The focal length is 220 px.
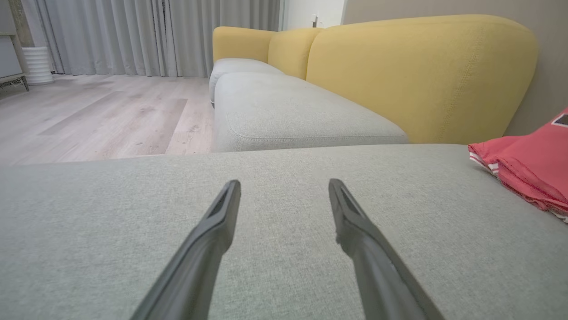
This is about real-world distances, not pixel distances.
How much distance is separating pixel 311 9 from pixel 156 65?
7.387 feet

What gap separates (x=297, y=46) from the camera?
5.526 ft

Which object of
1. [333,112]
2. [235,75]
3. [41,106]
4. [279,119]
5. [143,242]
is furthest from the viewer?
[41,106]

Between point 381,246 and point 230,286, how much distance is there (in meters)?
0.117

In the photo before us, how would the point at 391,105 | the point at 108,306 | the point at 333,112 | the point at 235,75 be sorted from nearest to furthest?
the point at 108,306 → the point at 333,112 → the point at 391,105 → the point at 235,75

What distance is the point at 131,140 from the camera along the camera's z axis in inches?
47.12

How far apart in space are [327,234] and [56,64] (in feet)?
13.623

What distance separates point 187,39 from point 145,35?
533mm

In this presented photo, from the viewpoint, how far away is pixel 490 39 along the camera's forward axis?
54.2 centimetres

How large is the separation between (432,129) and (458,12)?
59.9cm

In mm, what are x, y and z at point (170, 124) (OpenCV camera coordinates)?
(-760, -240, 1481)

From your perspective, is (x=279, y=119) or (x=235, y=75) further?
(x=235, y=75)

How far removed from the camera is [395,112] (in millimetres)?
771

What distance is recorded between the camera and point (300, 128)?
0.568m

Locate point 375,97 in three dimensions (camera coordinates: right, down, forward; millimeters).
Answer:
(356, -245, 871)

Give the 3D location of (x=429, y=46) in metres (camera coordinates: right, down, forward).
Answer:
(0.434, -0.339, 0.654)

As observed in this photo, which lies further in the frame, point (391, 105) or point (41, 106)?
point (41, 106)

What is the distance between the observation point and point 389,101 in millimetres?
801

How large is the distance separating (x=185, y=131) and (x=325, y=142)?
1103 millimetres

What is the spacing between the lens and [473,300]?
0.486 feet

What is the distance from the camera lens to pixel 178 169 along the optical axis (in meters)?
0.278

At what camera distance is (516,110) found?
665mm

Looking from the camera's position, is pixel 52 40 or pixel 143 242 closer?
pixel 143 242
